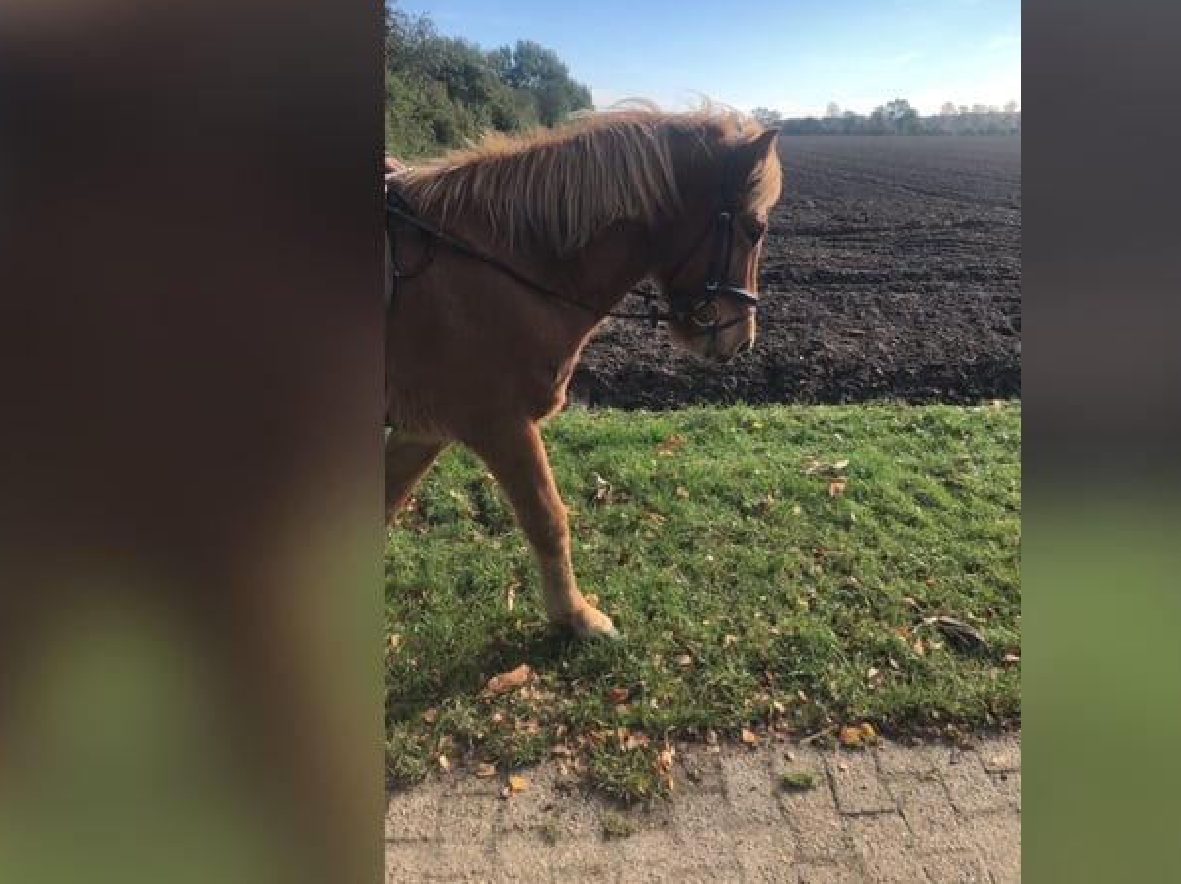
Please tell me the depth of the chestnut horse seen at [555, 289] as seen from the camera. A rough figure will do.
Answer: Approximately 2.4 m.
